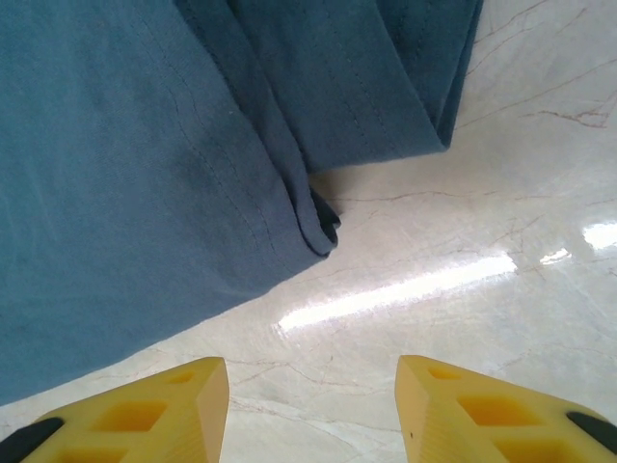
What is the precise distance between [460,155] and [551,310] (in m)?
0.065

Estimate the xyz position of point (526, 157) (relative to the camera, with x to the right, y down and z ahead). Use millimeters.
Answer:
(69, -23, 117)

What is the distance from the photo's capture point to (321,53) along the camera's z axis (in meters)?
0.108

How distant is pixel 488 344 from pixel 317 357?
0.073 meters

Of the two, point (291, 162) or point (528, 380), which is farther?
point (528, 380)

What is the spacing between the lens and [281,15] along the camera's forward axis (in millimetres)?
107

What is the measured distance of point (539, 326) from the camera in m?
0.137

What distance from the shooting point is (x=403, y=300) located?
0.150 metres

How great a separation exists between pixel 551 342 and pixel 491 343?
2.0 centimetres

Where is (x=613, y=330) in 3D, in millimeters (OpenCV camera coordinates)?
(107, 34, 129)

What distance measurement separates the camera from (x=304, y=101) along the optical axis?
0.373 feet

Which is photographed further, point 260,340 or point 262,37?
point 260,340

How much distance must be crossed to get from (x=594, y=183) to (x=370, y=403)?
5.01 inches

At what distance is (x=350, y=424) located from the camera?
0.611 feet

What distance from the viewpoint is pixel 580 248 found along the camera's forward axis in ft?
0.401

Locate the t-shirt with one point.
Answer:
(146, 174)

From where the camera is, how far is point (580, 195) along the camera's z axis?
0.116 meters

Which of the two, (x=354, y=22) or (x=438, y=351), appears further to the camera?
(x=438, y=351)
